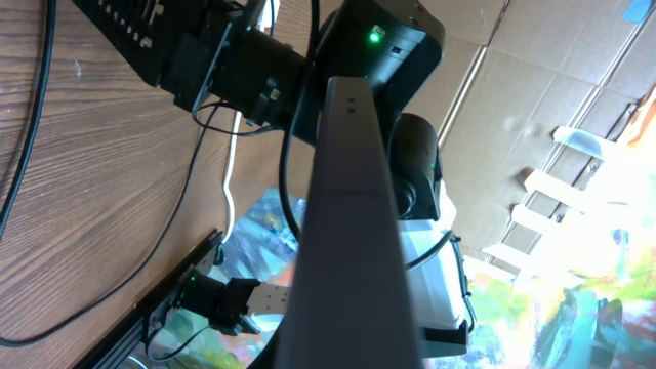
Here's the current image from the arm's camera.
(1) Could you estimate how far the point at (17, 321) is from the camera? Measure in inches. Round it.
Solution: 11
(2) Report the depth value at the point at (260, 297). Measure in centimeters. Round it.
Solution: 51
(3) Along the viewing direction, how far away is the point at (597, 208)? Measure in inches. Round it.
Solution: 36
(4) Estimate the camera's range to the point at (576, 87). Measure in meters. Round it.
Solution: 0.82
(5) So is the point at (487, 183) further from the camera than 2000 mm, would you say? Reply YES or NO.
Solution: NO
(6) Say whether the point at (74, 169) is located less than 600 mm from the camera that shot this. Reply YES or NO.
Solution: YES
